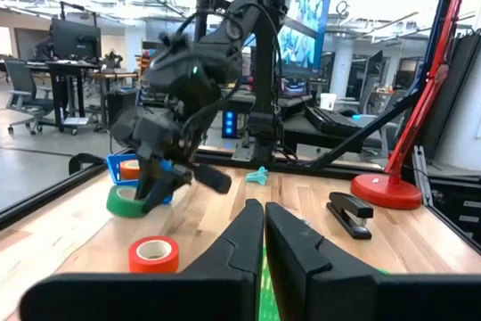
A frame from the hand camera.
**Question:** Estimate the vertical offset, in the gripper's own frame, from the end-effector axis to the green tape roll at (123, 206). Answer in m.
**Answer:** 0.152 meters down.

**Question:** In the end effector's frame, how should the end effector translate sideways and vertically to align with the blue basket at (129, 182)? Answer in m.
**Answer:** 0.190 meters to the left, 0.137 meters down.

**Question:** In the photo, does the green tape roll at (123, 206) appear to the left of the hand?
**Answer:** Yes.

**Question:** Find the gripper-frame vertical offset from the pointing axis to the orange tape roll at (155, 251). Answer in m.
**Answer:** 0.173 meters down.

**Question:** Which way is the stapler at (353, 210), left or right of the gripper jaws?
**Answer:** Right.

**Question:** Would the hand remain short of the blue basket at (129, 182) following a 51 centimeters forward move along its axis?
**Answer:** No.

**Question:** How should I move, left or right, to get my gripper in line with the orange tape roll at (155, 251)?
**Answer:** Left.

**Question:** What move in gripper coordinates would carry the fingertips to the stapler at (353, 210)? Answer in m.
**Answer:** 0.176 meters to the right, 0.176 meters down, 0.316 meters forward.

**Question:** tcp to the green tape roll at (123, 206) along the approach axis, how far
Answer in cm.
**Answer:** 28.5 centimeters.

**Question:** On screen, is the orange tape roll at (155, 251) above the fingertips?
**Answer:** No.

